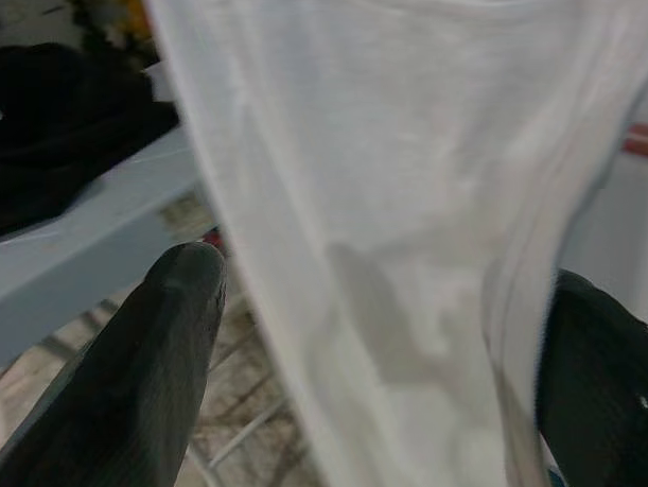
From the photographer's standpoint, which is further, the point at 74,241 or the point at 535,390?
the point at 74,241

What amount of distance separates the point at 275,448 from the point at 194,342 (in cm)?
96.3

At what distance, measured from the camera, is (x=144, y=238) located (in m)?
0.323

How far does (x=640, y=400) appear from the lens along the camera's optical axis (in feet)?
0.203

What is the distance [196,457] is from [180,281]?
840 millimetres

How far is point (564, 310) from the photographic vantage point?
73mm

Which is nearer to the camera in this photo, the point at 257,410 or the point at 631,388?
the point at 631,388

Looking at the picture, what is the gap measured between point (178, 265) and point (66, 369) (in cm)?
2.4

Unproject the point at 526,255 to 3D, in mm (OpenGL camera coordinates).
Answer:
(37, -2, -79)

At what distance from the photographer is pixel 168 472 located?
0.072 metres

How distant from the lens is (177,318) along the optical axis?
6.9cm

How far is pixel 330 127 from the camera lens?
14.6 cm

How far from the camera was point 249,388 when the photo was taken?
1076 mm

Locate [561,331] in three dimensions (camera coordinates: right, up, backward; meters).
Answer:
(0.041, -0.015, -0.073)

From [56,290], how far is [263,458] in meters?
0.764

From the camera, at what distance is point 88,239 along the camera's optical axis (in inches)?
12.24

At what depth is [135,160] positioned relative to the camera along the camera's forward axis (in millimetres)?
421

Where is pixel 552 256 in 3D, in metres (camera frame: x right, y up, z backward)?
(0.041, -0.002, -0.077)

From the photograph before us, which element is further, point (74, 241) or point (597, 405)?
point (74, 241)

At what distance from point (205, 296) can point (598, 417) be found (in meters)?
0.071

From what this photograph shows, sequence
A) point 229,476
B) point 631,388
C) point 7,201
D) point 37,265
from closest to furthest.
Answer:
point 631,388 → point 37,265 → point 7,201 → point 229,476

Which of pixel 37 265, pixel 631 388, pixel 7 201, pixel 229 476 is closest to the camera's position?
pixel 631 388

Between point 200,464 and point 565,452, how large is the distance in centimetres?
85.5
